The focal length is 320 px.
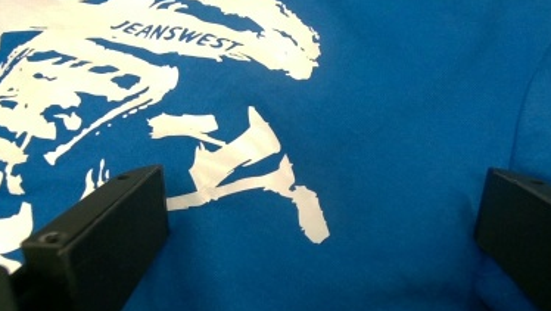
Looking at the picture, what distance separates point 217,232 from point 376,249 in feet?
0.133

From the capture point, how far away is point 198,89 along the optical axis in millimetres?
102

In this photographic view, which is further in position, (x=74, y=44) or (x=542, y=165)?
(x=74, y=44)

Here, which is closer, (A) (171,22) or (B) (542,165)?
(B) (542,165)

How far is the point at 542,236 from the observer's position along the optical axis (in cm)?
6.4

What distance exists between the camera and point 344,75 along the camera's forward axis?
0.339ft

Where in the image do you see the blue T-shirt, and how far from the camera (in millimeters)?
(388, 86), 101 millimeters

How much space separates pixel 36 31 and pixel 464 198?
15.2 cm

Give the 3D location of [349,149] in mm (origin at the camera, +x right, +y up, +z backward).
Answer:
(21, 2, -91)

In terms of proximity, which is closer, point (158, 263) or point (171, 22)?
point (158, 263)

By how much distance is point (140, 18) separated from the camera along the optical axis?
123 millimetres

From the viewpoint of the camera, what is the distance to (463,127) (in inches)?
3.68

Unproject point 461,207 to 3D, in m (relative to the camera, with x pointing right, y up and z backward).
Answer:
(0.050, -0.014, -0.083)

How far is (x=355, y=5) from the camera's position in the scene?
0.126 metres

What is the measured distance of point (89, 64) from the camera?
10.8 centimetres

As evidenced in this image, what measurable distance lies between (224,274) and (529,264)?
0.068 meters

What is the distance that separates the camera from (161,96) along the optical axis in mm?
101
